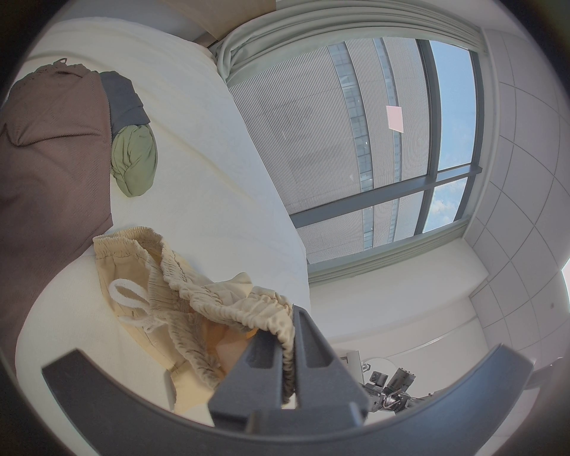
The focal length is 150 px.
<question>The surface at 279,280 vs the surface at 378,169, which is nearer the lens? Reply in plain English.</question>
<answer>From the camera's viewpoint, the closer of the surface at 279,280 and the surface at 378,169 is the surface at 279,280.</answer>
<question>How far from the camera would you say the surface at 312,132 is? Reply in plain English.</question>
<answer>The estimated depth of the surface at 312,132 from the camera is 1.07 meters.</answer>
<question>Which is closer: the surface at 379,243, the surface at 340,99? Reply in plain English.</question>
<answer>When the surface at 379,243 and the surface at 340,99 are compared by distance to the camera, the closer is the surface at 340,99.</answer>
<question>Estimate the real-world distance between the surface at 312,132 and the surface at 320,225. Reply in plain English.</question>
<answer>The surface at 312,132 and the surface at 320,225 are 0.90 meters apart.</answer>
